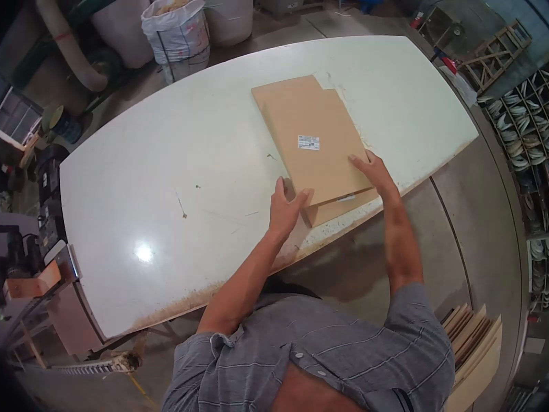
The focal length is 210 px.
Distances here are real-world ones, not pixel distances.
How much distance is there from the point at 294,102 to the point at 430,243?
169.0 cm

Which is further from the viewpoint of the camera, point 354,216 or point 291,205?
point 354,216

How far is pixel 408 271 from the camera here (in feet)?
1.293

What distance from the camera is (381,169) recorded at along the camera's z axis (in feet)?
1.672

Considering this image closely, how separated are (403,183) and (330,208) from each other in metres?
0.299

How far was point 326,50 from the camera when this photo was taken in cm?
71.8

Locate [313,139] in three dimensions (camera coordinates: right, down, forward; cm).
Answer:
(10.8, -18.4, 56.6)

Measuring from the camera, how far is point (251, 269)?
43.0 centimetres

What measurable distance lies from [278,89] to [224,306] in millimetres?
671

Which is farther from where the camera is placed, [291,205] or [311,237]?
[311,237]

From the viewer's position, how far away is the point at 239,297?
16.04 inches

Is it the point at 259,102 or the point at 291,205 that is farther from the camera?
the point at 259,102

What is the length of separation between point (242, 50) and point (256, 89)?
1.899 metres

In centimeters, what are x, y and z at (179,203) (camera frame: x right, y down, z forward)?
(-28.8, -0.6, 59.7)

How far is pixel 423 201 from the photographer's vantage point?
4.831ft

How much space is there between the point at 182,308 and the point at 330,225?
0.501 m

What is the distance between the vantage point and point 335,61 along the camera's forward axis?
2.348ft

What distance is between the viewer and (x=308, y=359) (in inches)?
8.68

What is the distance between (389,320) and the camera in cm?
28.4

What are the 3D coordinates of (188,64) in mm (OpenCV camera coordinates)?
(-775, -1224, 1442)

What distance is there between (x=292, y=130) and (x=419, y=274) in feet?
1.719
